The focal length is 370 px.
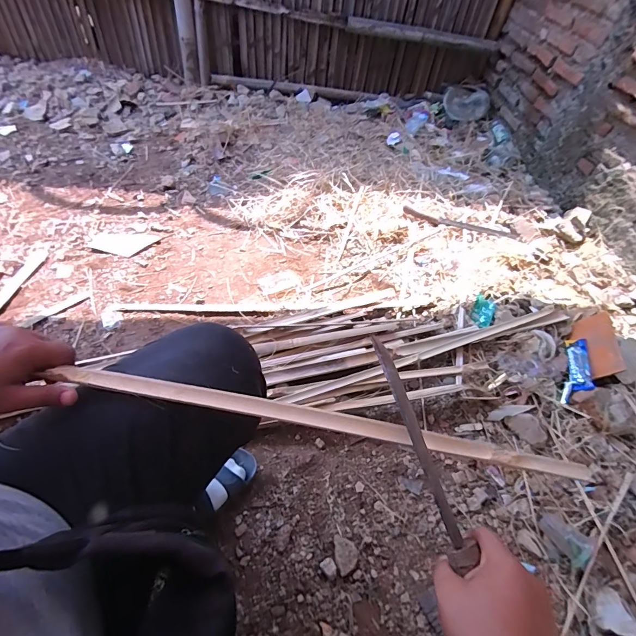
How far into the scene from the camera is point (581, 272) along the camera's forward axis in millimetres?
1243

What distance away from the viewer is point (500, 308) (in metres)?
1.06

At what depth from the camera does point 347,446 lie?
33.19 inches

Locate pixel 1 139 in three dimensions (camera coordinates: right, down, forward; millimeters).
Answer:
(-1259, -712, 1485)

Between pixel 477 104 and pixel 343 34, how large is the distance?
751 mm

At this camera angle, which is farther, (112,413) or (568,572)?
(568,572)

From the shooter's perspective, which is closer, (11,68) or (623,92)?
(623,92)

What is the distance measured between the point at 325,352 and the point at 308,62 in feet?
5.28

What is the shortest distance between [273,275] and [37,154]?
1110 millimetres

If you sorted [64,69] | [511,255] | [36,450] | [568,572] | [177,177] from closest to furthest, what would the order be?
[36,450]
[568,572]
[511,255]
[177,177]
[64,69]

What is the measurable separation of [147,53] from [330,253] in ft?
4.82

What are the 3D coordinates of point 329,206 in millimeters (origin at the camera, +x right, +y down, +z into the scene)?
(39, -391, 1308)

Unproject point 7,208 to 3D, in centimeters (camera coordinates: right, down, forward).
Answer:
(-101.6, -35.8, 122.1)

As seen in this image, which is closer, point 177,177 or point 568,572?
point 568,572

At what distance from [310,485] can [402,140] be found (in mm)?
1482

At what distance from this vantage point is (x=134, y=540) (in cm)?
28.1

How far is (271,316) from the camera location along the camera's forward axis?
103.5cm

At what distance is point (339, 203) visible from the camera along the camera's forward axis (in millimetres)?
1310

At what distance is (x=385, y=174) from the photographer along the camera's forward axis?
4.695ft

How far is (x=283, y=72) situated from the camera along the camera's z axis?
72.46 inches

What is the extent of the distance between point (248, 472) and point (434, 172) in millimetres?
1339

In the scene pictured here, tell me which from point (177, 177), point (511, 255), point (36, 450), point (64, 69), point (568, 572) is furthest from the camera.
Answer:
point (64, 69)

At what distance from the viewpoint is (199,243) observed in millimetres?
1214
